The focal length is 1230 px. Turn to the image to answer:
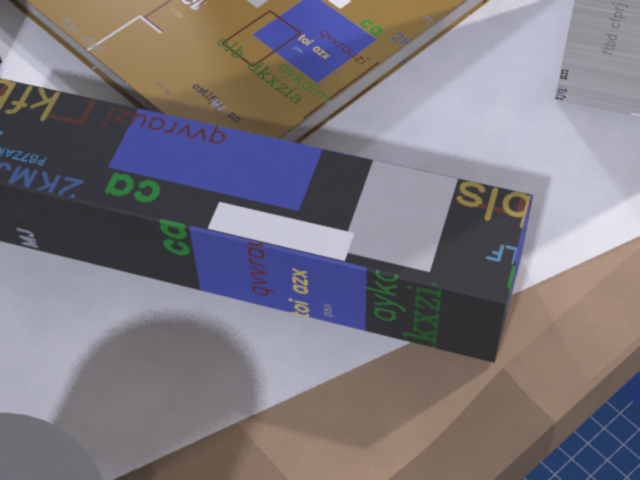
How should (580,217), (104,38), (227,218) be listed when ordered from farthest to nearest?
(104,38)
(580,217)
(227,218)

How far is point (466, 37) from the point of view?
48.3cm

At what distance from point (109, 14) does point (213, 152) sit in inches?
4.20

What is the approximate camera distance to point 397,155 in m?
0.449

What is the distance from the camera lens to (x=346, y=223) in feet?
1.264

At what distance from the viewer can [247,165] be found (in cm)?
40.0

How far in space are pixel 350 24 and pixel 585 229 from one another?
0.122 metres

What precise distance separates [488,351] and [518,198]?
50 millimetres

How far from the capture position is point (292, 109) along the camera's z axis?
0.448 m

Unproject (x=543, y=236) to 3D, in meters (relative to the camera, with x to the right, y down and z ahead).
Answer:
(0.078, -0.001, 0.426)

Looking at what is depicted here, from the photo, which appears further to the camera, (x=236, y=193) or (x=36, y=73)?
(x=36, y=73)

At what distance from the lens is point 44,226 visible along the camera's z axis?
41.2 centimetres

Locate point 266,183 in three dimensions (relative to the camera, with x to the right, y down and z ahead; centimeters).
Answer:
(-1.7, -1.8, 39.5)

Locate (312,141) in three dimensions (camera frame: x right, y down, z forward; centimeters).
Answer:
(-0.3, -3.6, 45.4)

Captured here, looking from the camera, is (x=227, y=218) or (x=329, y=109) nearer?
(x=227, y=218)

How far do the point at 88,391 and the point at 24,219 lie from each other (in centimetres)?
6.3

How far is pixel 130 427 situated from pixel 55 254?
74mm

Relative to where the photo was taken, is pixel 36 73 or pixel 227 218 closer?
pixel 227 218

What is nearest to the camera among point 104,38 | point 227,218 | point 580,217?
point 227,218

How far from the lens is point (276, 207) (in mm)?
390

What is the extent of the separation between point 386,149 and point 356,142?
1.2cm

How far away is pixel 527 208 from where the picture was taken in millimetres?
387

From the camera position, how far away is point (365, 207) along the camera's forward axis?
0.389 m
